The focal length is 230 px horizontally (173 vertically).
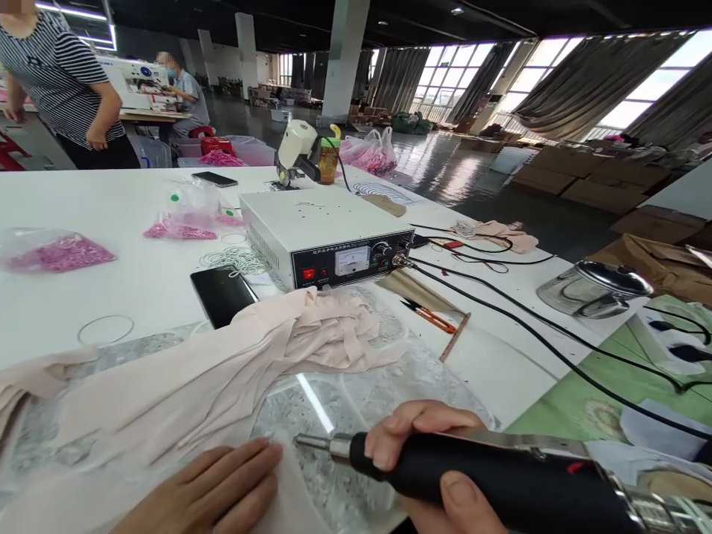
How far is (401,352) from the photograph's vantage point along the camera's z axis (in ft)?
1.136

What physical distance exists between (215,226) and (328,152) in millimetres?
570

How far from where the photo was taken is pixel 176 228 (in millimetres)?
444

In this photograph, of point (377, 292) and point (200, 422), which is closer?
point (200, 422)

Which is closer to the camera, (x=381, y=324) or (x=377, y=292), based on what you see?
(x=381, y=324)

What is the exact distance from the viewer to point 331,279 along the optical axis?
15.74 inches

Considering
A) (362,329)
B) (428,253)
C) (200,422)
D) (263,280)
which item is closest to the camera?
(200,422)

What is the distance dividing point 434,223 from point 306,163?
458mm

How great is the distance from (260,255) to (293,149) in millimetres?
453

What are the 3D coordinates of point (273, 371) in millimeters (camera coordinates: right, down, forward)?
(-97, 162, 261)

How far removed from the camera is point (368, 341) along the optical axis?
0.345 m

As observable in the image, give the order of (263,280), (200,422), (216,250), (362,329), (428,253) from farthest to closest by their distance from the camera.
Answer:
(428,253) > (216,250) > (263,280) > (362,329) > (200,422)

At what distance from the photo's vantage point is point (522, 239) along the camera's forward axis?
76.3 centimetres

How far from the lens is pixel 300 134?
2.014 ft

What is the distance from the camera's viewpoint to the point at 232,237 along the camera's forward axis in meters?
0.508

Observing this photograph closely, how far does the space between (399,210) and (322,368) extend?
0.709m

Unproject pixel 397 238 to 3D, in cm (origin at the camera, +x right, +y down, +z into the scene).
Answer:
(7.6, -7.1, 45.5)

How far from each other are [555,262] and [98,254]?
1.078 metres

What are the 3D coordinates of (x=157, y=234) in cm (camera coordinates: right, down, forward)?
(-42.7, -9.4, 44.7)

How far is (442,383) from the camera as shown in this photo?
32.4 centimetres

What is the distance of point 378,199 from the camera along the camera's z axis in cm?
85.6

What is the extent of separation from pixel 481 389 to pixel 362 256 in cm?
29.3
